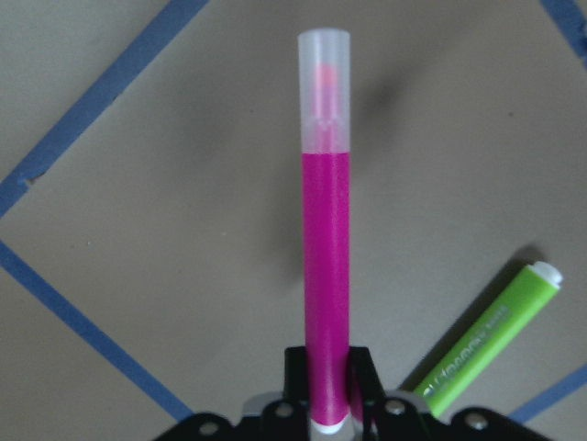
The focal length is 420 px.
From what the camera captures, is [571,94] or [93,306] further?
[93,306]

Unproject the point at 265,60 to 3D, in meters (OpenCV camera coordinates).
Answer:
(-0.013, -0.061, 0.165)

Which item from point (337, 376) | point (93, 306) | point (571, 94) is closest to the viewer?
point (337, 376)

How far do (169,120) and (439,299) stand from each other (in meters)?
0.14

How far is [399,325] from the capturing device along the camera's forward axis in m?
0.19

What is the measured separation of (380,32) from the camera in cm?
16.1

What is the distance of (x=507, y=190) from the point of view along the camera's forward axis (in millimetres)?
176

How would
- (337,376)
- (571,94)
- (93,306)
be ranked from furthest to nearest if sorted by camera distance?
1. (93,306)
2. (571,94)
3. (337,376)

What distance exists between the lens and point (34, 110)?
6.83 inches

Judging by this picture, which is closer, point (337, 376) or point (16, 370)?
point (337, 376)

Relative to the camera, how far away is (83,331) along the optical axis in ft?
0.66

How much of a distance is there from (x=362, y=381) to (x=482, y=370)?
9.6cm

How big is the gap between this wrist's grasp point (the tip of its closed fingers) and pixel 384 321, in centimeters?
4.6

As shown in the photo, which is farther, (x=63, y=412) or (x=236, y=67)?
(x=63, y=412)

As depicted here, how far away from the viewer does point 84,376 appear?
0.21 m

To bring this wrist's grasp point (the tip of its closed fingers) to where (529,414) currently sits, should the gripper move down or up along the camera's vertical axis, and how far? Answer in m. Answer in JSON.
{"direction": "down", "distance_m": 0.036}

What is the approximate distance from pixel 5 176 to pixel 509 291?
221 mm

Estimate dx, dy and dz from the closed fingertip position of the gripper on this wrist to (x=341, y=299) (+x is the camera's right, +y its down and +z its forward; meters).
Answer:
(0.003, -0.033, -0.020)

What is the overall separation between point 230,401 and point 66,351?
3.26 inches

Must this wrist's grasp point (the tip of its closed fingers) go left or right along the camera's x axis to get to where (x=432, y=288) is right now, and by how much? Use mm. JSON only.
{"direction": "right", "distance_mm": 49}

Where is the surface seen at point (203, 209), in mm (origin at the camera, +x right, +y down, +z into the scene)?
(-41, -4, 182)

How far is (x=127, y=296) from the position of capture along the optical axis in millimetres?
195

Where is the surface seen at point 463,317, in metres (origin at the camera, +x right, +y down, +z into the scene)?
(0.075, 0.045, 0.192)

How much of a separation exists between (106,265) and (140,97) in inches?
3.01

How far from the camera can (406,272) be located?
187mm

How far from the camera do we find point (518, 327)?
0.18 metres

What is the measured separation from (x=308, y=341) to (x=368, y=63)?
0.11m
